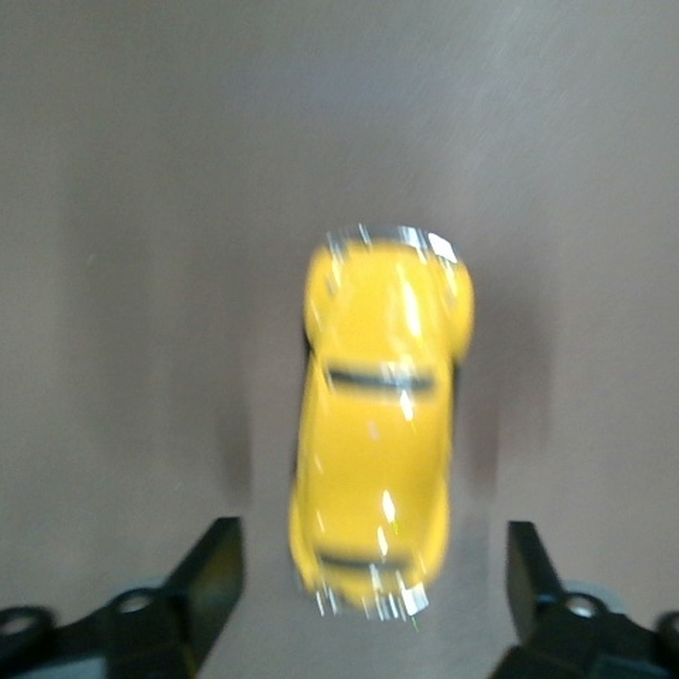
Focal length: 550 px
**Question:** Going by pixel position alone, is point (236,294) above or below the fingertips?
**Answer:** above

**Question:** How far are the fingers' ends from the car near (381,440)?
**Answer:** 1.8 in

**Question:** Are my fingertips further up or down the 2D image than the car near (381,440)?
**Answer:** down

